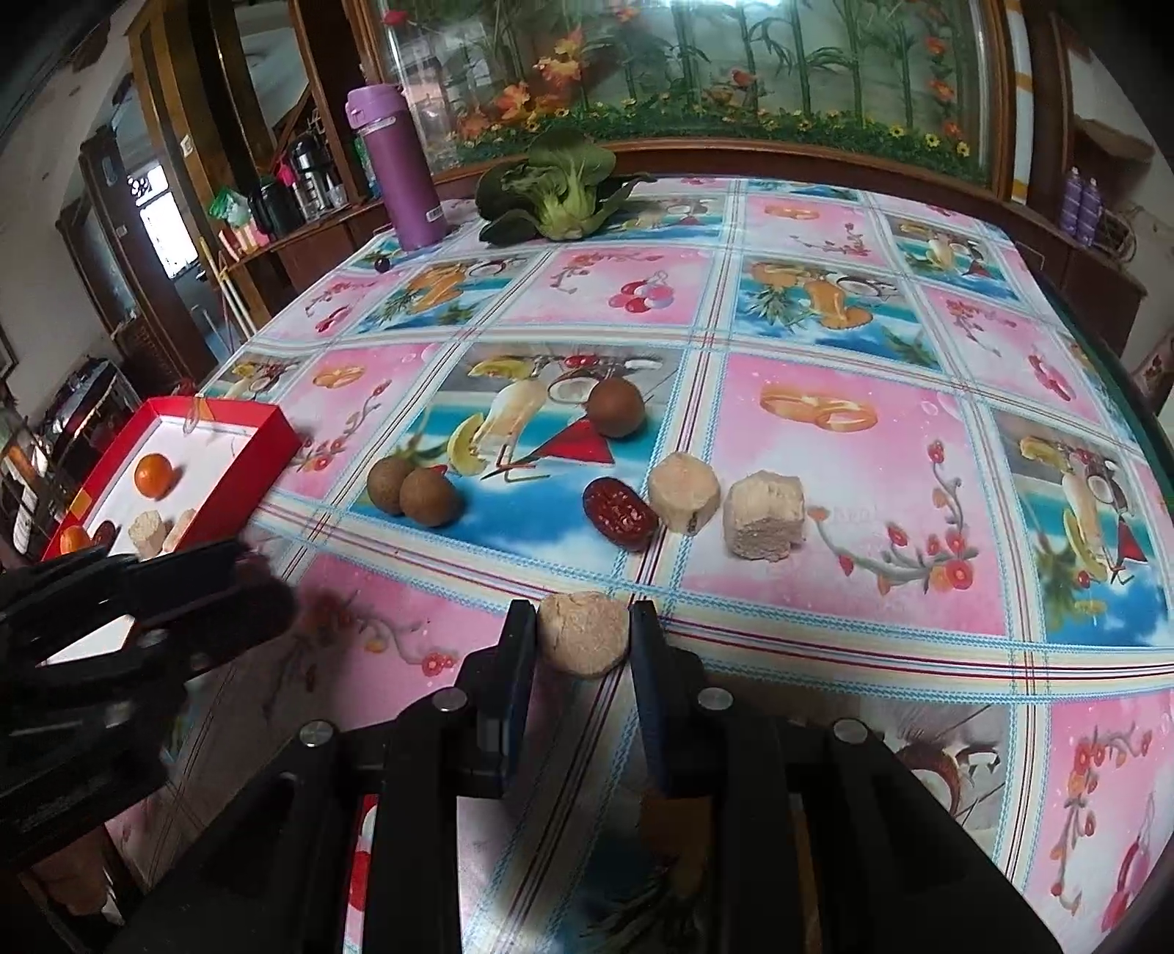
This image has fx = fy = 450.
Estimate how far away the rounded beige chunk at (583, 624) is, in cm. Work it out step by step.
Physical span ≈ 2.4 cm
Endpoints: (583, 591), (583, 679)
Span in the image = 679 - 591 = 88 px
Distance = focal length × physical span / span in the image = 450 × 2.4 / 88 = 12.3 cm
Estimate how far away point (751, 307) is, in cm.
23.4
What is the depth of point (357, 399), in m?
0.244
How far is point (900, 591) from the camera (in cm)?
11.9
